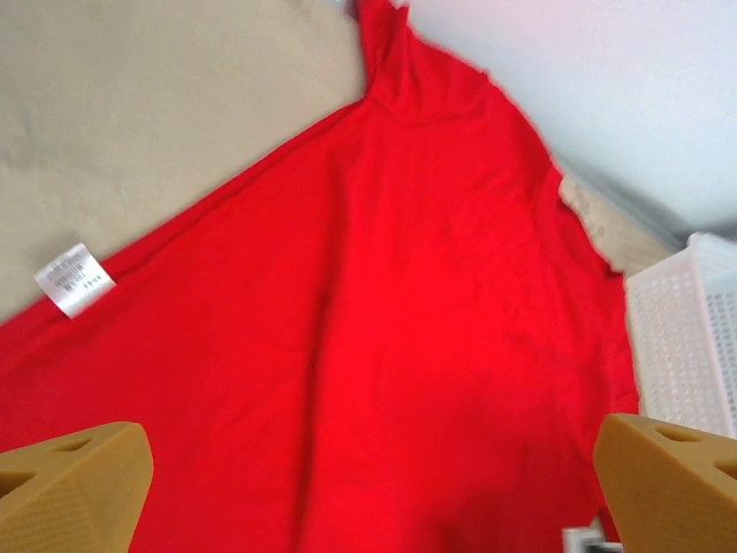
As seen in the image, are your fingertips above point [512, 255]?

no

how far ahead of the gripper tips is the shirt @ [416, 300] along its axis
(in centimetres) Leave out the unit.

27.6

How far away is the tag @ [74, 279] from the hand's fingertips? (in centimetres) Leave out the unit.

23.3

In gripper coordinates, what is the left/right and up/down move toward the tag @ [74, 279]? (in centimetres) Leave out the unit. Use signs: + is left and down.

(16.8, 4.3)

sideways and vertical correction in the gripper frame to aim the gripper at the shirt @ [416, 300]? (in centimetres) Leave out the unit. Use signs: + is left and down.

(-4.3, 12.2)

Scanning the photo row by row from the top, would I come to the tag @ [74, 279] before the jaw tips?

yes

